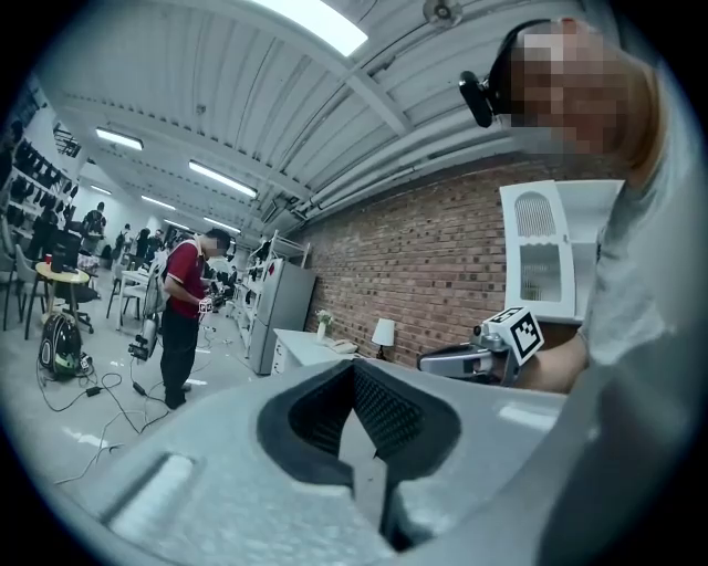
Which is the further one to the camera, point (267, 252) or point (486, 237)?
point (267, 252)

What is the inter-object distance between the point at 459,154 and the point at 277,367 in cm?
253.8

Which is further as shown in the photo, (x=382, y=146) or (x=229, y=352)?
(x=229, y=352)

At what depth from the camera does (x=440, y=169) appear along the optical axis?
1.313m

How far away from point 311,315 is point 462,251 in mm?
1963

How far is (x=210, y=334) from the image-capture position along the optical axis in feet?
8.032

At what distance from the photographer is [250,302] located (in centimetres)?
274.0

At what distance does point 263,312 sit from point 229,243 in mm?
1130

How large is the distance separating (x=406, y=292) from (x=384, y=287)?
0.766ft

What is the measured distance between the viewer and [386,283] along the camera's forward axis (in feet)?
4.844

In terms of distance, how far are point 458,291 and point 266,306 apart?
2.101m

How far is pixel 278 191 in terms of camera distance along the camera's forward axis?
2.880 m

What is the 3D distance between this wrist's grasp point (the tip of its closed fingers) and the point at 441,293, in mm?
1156

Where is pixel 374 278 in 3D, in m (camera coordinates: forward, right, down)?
(1.598, 0.205, -0.010)

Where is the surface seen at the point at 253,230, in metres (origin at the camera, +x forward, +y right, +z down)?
(4.648, -3.093, -1.516)

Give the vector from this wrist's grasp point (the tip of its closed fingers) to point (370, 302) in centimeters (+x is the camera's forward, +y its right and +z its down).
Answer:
(145.4, 15.1, 16.8)

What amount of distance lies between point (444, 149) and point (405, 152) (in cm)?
36.9

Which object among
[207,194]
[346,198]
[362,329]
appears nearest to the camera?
[362,329]

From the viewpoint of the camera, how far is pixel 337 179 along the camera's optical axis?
178.5cm

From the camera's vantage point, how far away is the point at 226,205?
331.5 cm

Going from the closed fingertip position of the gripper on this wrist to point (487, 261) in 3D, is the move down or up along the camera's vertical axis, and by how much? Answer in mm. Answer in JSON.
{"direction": "up", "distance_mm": 167}

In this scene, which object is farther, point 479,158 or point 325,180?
point 325,180

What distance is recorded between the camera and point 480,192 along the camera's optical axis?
100.2cm

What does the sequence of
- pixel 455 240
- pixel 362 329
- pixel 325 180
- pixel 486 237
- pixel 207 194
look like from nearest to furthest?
1. pixel 486 237
2. pixel 455 240
3. pixel 362 329
4. pixel 325 180
5. pixel 207 194

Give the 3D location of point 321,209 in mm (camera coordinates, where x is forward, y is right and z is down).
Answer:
(2481, -500, -1094)

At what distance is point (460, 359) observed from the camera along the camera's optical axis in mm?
187

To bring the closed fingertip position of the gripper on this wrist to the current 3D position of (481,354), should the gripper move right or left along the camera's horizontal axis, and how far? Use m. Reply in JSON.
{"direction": "right", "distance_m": 0.163}
